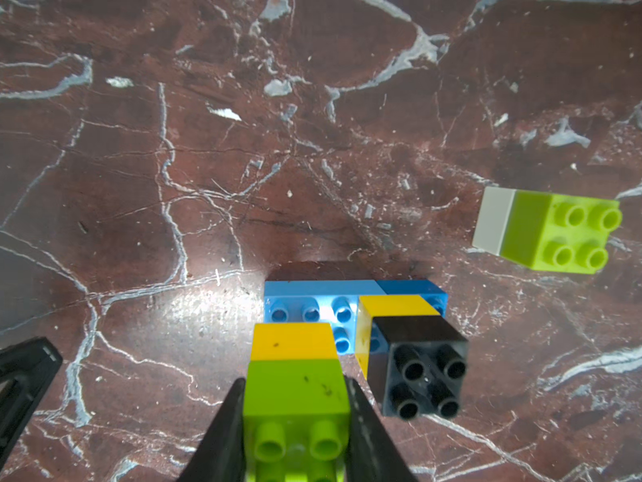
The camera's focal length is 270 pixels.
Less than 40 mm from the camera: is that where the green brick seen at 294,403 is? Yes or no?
No.
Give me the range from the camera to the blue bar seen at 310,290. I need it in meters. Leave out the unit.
0.142
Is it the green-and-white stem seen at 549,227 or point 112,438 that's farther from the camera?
point 112,438
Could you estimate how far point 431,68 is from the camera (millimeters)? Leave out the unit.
140
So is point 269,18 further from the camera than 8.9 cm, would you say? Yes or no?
Yes.
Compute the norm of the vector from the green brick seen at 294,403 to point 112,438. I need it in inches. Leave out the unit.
6.4
